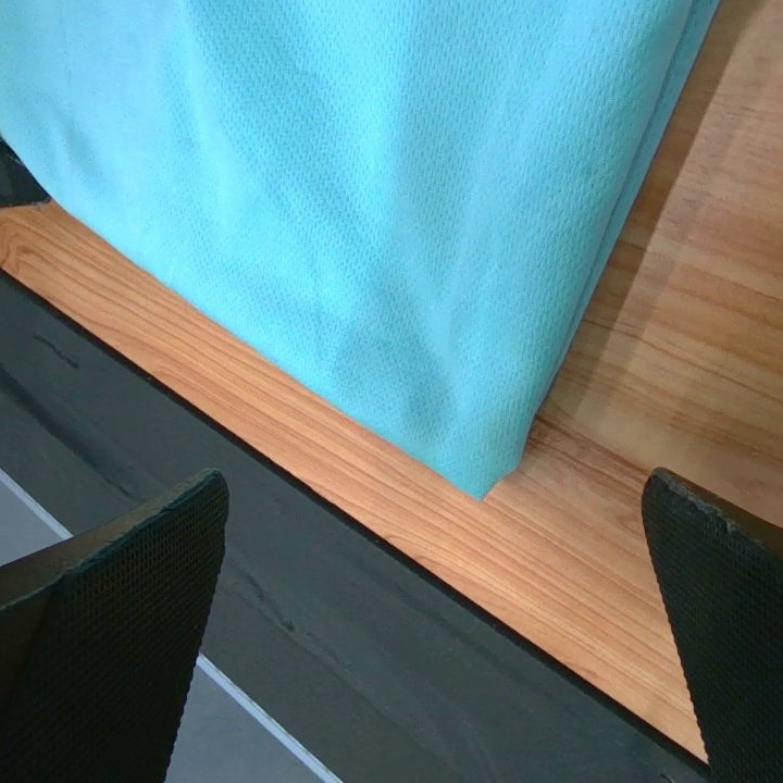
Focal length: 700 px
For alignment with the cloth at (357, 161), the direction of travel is left.
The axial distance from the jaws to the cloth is 6.8 centimeters.
